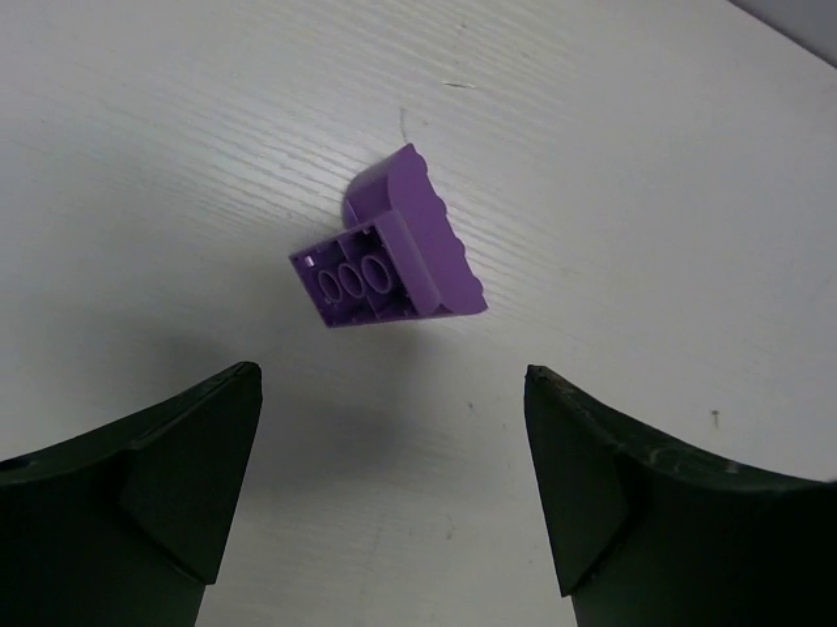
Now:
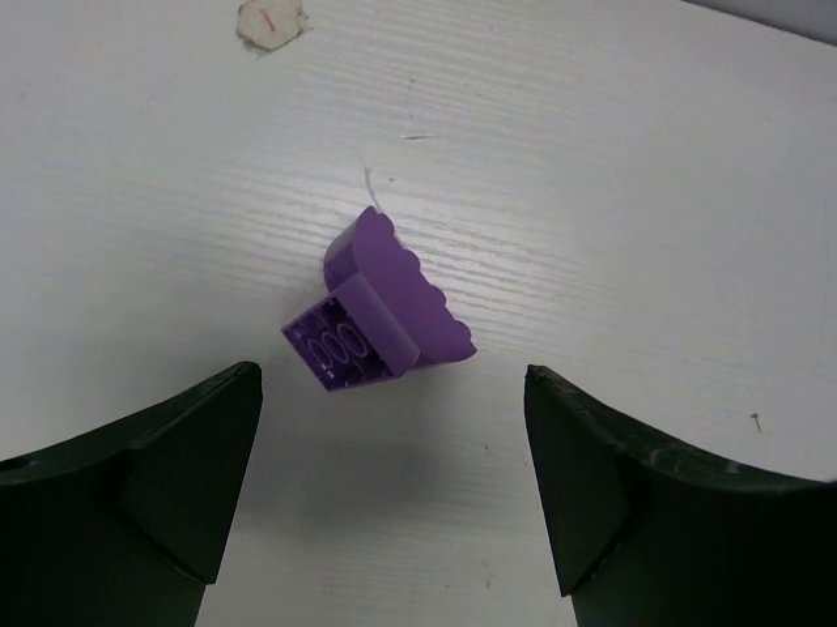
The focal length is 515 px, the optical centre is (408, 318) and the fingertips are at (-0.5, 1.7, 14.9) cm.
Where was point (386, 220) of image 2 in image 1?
[421, 161]
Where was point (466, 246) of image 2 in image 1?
[485, 204]
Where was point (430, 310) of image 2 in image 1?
[451, 259]
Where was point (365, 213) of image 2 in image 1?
[404, 150]
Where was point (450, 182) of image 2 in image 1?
[481, 137]
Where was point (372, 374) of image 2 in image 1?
[390, 311]
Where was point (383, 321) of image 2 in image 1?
[410, 259]
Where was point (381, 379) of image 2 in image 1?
[400, 317]
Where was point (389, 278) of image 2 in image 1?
[418, 220]
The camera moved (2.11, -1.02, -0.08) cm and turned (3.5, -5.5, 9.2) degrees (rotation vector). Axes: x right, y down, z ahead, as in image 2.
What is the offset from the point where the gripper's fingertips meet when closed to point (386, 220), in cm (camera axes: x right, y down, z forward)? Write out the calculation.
Match in image 1: (421, 161)
Lens distortion: small
Without the rotation = (421, 161) rotated by (-3.5, 5.5, -9.2) degrees = (447, 190)
Disparity in x = 447 - 386 = 61 px
Pixels from centre = 447 - 408 = 39 px
Depth = (focal length * move right - pixels from centre * move ahead) / disparity = (515 * 2.11 - 39 * (-0.08)) / 61 = (1086.65 - (-3.12)) / 61 = 1089.77 / 61 = 17.9 cm
Right of the camera = (x - centre x) * depth / focal length = (386 - 408) * 17.9 / 515 = -0.8 cm
Down from the camera = (y - centre y) * depth / focal length = (220 - 318) * 17.9 / 515 = -3.4 cm
Offset = (right, down, depth) - fingertips = (-0.8, -3.4, 17.9) - (-0.5, 1.7, 14.9) = (-0.3, -5.1, 3.0) cm
Between the fingers? no
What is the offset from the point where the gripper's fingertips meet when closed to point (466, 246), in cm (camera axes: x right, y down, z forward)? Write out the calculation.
Match in image 1: (485, 204)
Lens distortion: small
Without the rotation = (485, 204) rotated by (-3.5, 5.5, -9.2) degrees = (518, 220)
Disparity in x = 518 - 466 = 52 px
Pixels from centre = 518 - 408 = 110 px
Depth = (focal length * move right - pixels from centre * move ahead) / disparity = (515 * 2.11 - 110 * (-0.08)) / 52 = (1086.65 - (-8.8)) / 52 = 1095.45 / 52 = 21.1 cm
Right of the camera = (x - centre x) * depth / focal length = (466 - 408) * 21.1 / 515 = 2.4 cm
Down from the camera = (y - centre y) * depth / focal length = (246 - 318) * 21.1 / 515 = -2.9 cm
Offset = (right, down, depth) - fingertips = (2.4, -2.9, 21.1) - (-0.5, 1.7, 14.9) = (2.9, -4.6, 6.2) cm
Between the fingers? no
